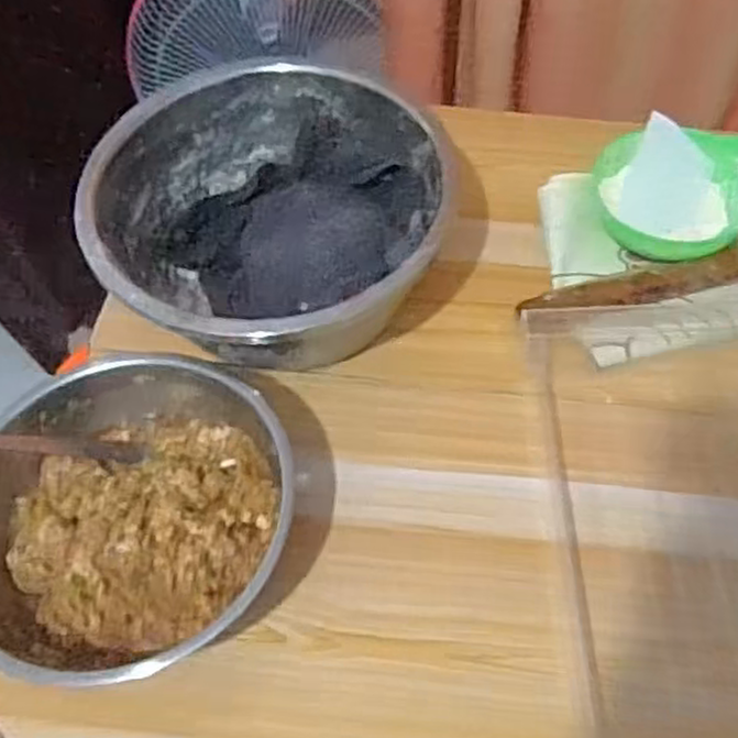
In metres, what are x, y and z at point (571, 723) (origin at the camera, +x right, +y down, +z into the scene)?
(0.135, 0.236, 0.500)

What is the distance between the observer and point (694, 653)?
0.524 meters

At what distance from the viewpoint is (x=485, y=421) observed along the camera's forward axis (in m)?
0.645

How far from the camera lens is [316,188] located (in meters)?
0.732

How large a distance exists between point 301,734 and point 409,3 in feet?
2.965

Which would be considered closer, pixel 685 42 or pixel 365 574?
pixel 365 574

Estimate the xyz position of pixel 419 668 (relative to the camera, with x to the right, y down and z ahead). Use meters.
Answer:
(0.036, 0.210, 0.538)

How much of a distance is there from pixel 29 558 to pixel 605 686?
15.96 inches

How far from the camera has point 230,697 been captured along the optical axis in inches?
21.25

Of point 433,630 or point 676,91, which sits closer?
point 433,630

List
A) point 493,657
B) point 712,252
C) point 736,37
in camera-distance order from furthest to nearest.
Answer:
point 736,37, point 712,252, point 493,657

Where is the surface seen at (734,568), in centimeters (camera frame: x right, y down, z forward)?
(26.8, 14.6, 54.6)

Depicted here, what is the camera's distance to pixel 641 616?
1.763 feet

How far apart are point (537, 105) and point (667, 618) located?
851 mm

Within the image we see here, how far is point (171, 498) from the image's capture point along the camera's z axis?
0.570 m

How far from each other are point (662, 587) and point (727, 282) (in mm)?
282

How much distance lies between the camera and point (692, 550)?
0.556 m

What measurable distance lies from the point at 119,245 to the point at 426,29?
1.995ft

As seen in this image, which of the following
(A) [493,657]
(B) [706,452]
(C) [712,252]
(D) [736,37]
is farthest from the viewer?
(D) [736,37]

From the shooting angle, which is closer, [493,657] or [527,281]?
[493,657]

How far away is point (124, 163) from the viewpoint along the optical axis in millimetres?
678

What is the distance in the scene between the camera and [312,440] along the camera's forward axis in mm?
624

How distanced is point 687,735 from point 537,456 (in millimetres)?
227
